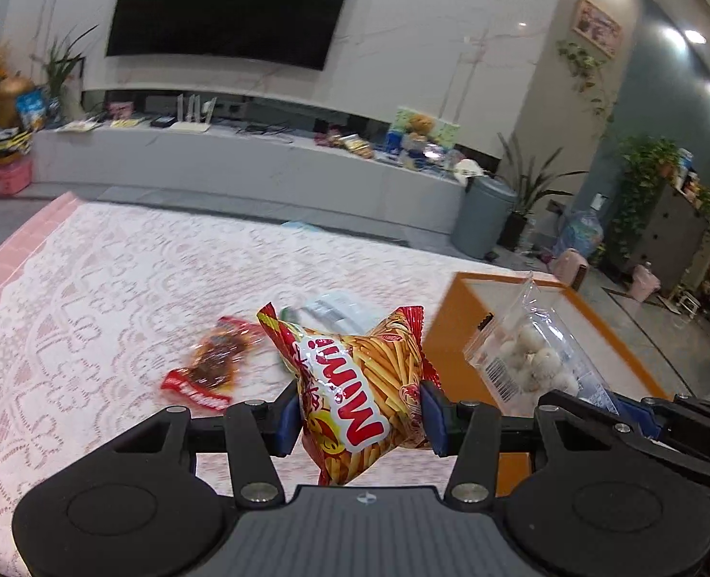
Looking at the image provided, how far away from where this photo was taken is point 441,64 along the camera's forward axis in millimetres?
1594

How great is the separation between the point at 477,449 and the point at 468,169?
1897 millimetres

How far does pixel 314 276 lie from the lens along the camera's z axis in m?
0.504

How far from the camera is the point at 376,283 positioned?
20.92 inches

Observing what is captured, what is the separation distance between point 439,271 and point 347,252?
16.4 centimetres

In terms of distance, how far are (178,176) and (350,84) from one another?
0.960 metres

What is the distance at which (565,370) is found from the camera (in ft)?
0.455

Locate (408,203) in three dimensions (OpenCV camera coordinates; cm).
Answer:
(27.0, -43.3, 177.9)

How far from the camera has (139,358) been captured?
30.6 centimetres

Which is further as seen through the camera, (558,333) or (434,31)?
(434,31)

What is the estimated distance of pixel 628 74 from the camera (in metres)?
1.591

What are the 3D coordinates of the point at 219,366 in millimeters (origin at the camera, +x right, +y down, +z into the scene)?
(-128, 72, 315)

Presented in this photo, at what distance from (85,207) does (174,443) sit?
0.652 m

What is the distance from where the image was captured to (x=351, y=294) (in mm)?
483

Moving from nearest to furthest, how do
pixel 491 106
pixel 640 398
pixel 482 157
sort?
pixel 640 398, pixel 491 106, pixel 482 157

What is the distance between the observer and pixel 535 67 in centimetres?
161.1

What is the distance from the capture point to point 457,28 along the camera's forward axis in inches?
58.04

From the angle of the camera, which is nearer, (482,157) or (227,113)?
(227,113)

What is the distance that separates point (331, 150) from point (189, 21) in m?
1.006

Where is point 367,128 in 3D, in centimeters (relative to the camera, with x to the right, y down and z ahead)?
(6.0, -86.7, 181.3)

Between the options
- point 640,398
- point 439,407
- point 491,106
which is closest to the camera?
point 439,407

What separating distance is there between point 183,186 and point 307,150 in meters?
0.630

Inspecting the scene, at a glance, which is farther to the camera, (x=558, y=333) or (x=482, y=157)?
(x=482, y=157)
